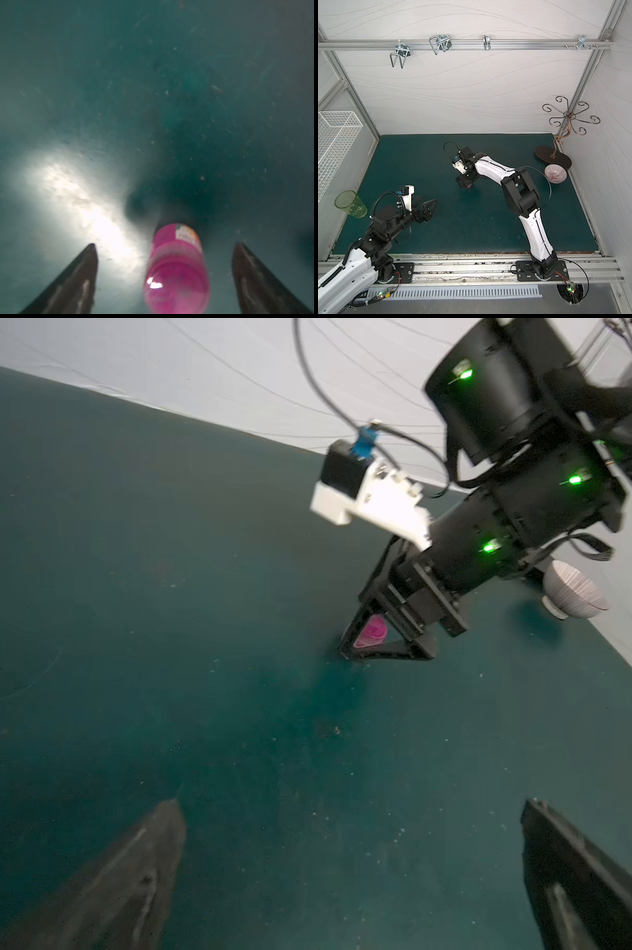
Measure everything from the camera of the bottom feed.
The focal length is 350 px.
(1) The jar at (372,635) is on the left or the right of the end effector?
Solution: right
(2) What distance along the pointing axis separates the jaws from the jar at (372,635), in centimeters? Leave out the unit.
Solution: 21.5
